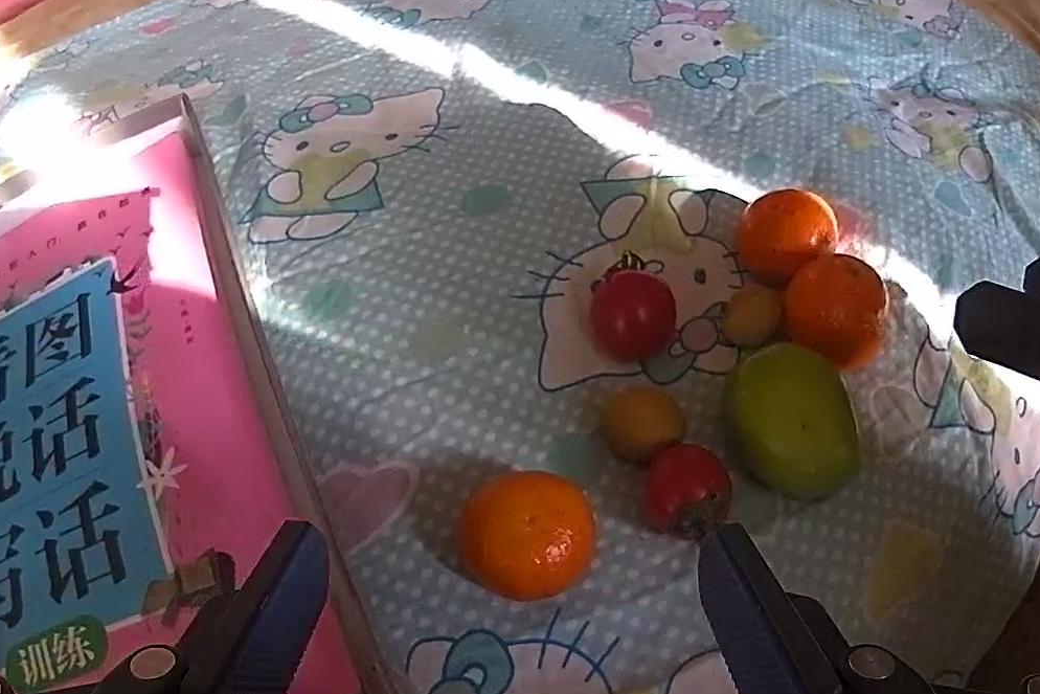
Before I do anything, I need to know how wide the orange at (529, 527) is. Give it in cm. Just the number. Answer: 3.8
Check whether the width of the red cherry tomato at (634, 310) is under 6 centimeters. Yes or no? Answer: yes
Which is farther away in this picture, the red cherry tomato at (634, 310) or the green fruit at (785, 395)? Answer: red cherry tomato
